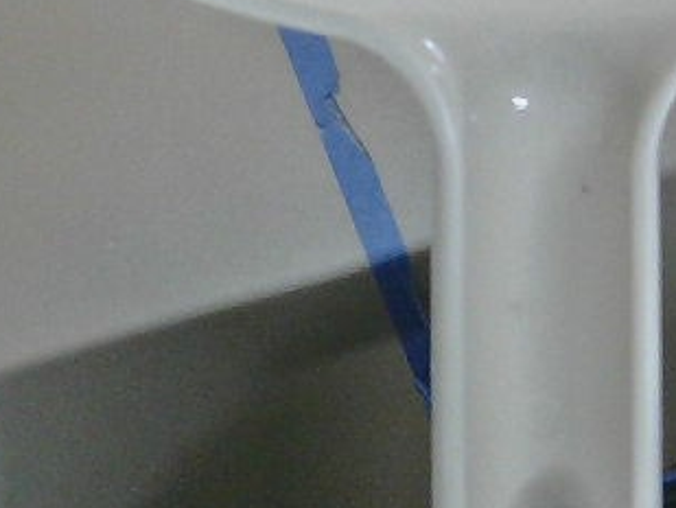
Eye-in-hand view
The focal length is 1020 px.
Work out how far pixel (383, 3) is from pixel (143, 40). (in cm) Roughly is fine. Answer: Approx. 9 centimeters.
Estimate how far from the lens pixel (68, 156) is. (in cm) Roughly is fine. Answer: Approx. 25 centimeters.
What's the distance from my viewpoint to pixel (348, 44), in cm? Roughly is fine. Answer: Approx. 23 centimeters.
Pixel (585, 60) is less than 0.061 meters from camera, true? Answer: No.
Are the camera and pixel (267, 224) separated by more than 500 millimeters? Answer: No.
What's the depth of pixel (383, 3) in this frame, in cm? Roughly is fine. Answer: Approx. 17 centimeters.
